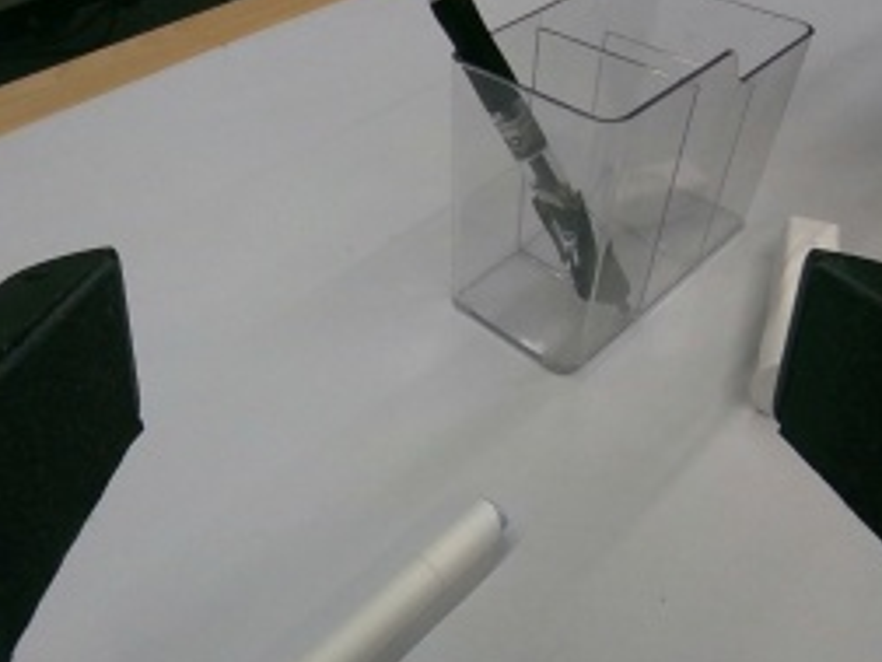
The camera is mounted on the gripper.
[request] How wide is the holder from the gripper's point of view? Round it.
[reply] ~15 centimeters
[request] Range to the black pen? Round it.
[reply] ~23 centimeters
